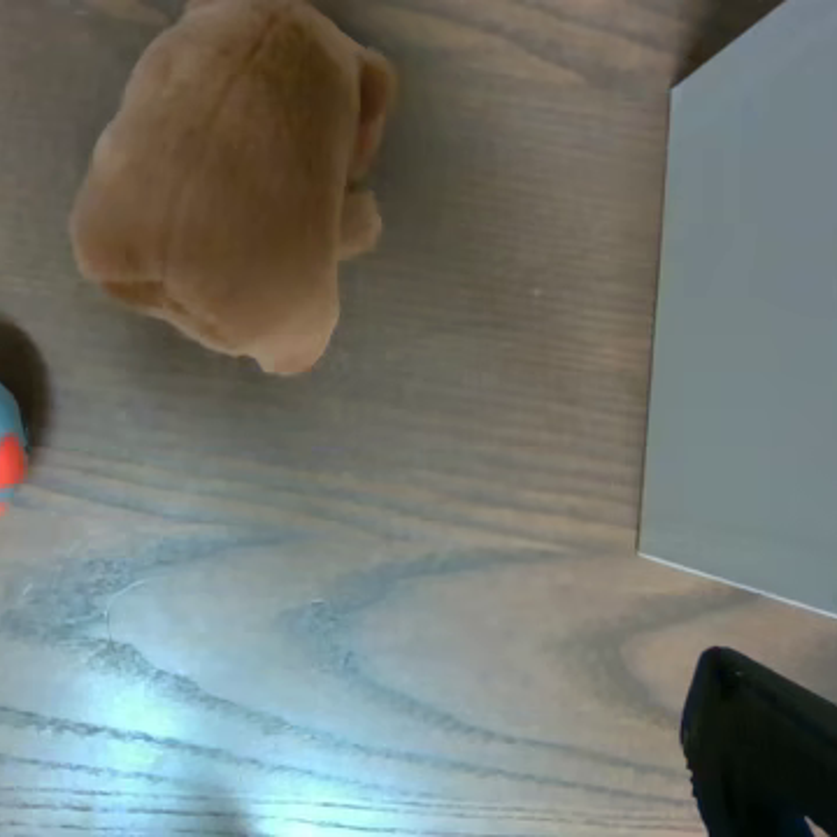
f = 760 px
| camera range to the brown plush toy | 20.5 cm |
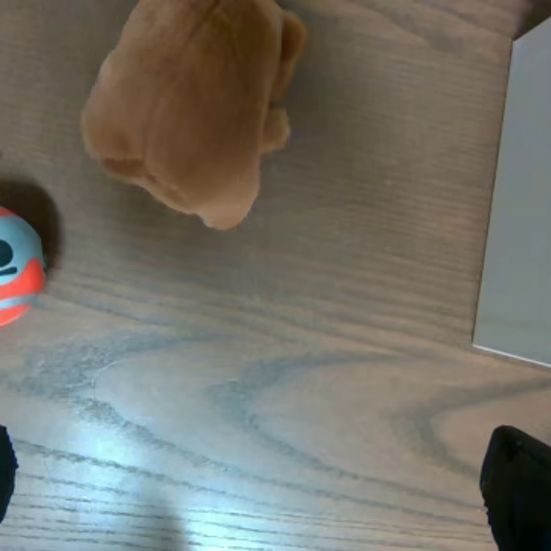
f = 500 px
| camera range to the brown plush toy | 20.0 cm |
